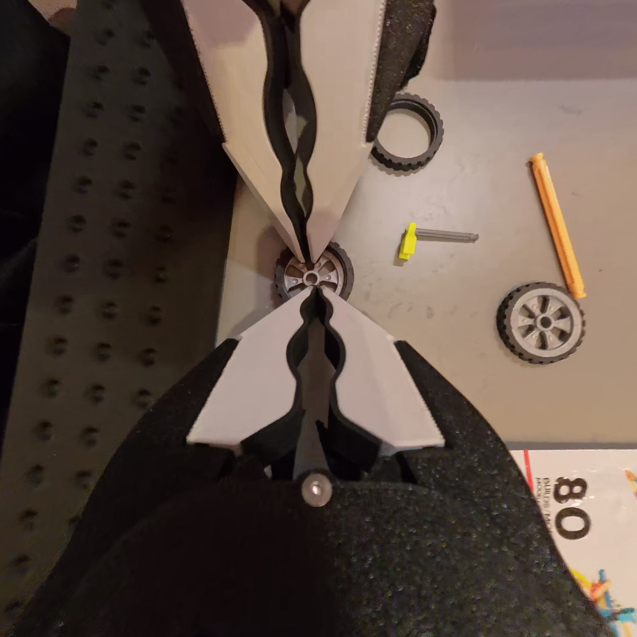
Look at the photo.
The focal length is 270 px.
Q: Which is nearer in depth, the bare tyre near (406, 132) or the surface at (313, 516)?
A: surface at (313, 516)
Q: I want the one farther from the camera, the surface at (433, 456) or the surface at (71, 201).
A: surface at (71, 201)
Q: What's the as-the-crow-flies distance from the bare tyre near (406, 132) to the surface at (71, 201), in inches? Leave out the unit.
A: 7.6
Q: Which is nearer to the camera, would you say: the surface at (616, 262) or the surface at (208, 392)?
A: surface at (208, 392)
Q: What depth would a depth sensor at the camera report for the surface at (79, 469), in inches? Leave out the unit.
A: 5.2
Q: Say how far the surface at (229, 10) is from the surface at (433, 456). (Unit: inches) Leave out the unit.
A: 5.4
